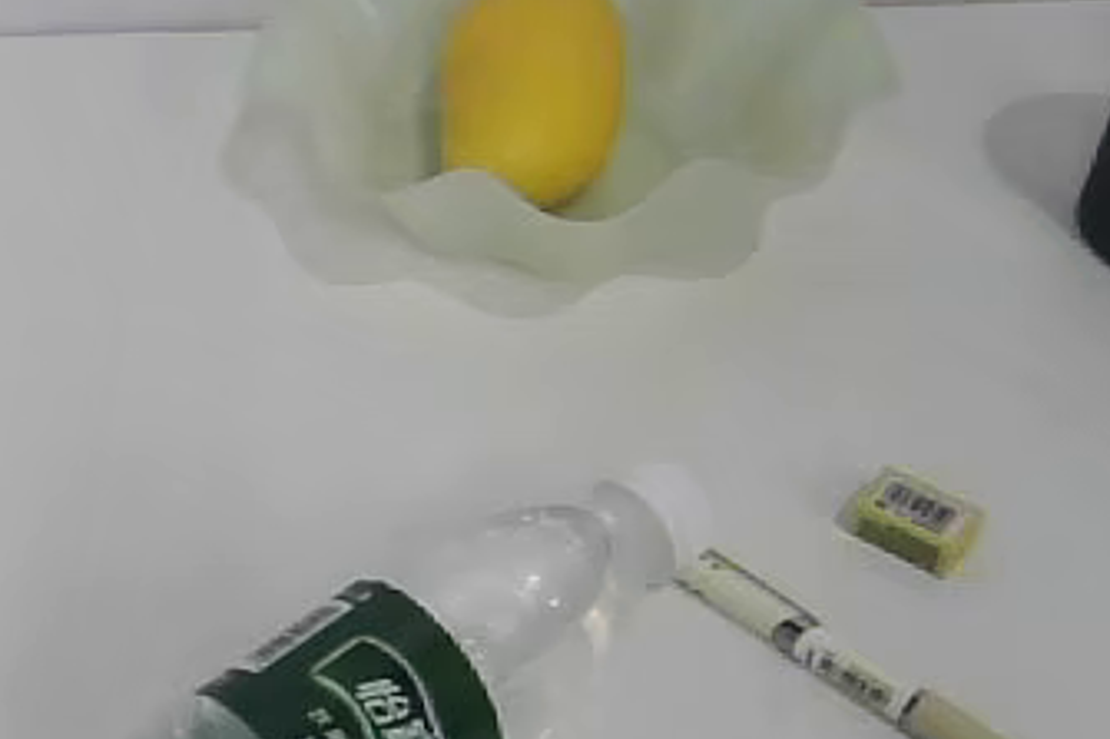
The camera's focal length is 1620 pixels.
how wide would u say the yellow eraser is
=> Width-wise, the yellow eraser comes in at 3.3 cm.
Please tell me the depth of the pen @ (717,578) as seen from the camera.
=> From the viewpoint of this photo, the pen @ (717,578) is 46.1 cm away.
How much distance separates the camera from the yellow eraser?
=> Relative to the camera, the yellow eraser sits at a depth of 47.1 cm.
